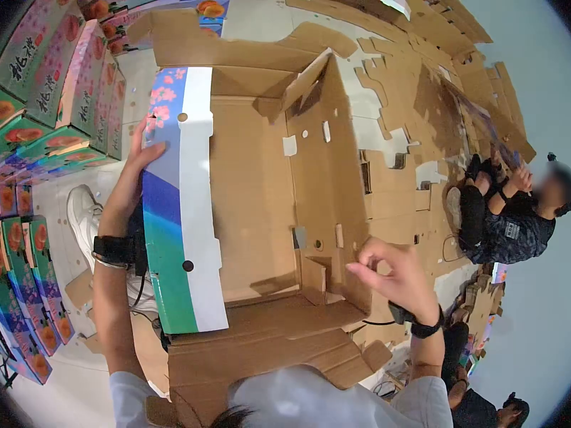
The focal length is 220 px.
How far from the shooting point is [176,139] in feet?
0.832

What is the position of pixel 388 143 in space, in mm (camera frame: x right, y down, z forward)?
(390, -264, 730)

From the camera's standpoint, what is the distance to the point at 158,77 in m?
0.243

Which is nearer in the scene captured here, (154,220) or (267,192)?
(154,220)

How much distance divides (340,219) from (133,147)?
33.6 cm

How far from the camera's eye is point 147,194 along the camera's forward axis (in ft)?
0.787

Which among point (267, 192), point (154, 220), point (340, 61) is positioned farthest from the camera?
point (340, 61)

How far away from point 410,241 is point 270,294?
0.638m

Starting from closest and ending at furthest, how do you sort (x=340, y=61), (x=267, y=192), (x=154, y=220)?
(x=154, y=220)
(x=267, y=192)
(x=340, y=61)

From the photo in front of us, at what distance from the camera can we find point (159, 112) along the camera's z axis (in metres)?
0.243

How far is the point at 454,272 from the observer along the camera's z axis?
1046 millimetres

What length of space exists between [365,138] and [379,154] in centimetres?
7.4

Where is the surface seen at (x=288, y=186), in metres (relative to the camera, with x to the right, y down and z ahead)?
(0.006, -0.050, 0.401)

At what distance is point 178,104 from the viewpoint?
25.3 cm

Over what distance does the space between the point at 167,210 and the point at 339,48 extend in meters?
0.323

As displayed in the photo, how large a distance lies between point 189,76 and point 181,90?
28 mm

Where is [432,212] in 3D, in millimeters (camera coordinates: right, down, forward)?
(652, -5, 814)

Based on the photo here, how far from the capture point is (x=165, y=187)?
24.8 cm

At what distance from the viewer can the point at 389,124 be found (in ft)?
2.400

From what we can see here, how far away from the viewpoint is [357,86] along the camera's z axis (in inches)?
26.43

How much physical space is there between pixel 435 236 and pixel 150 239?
3.502ft

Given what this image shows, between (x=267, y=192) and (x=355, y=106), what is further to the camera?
(x=355, y=106)
